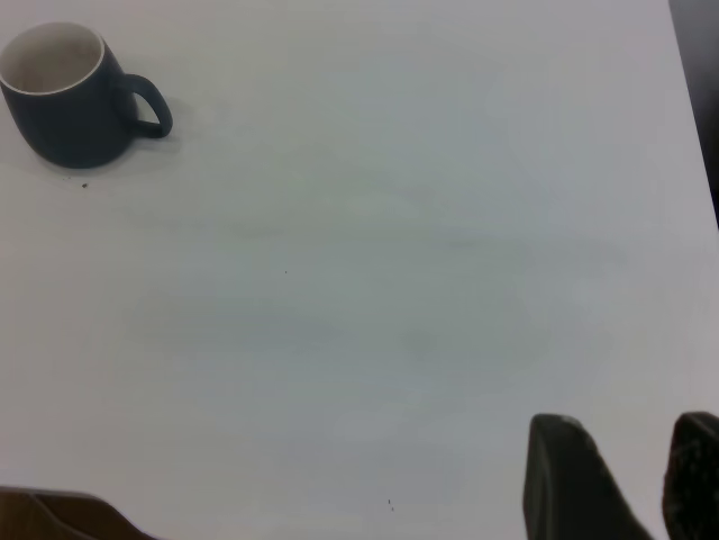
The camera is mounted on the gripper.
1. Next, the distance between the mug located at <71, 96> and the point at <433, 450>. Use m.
Around 0.362 m, point to point.
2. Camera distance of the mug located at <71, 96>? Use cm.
50.4 cm from the camera.
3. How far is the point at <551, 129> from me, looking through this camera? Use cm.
Depth: 59.9 cm.
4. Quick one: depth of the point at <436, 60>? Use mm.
640 mm or so.
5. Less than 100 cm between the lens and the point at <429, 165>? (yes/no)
Yes.
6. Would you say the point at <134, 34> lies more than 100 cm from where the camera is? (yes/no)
No.
